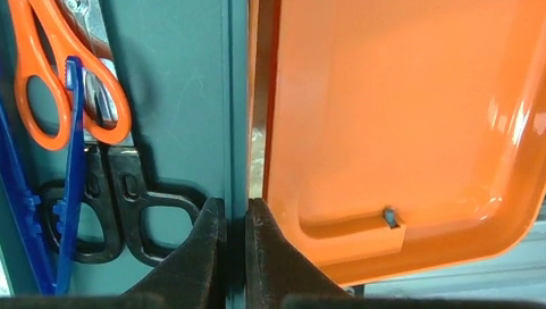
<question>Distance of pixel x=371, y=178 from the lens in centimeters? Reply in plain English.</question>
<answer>In this image, the depth of pixel x=371, y=178 is roughly 25.9 centimeters.</answer>
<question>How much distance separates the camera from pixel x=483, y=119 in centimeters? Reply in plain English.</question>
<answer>Pixel x=483, y=119 appears at a camera distance of 26.7 centimeters.</answer>
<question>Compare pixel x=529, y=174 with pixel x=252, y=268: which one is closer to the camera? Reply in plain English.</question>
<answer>When pixel x=529, y=174 and pixel x=252, y=268 are compared by distance to the camera, the closer is pixel x=252, y=268.</answer>
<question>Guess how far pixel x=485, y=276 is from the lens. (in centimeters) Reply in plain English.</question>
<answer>The estimated depth of pixel x=485, y=276 from the camera is 41.2 centimeters.</answer>
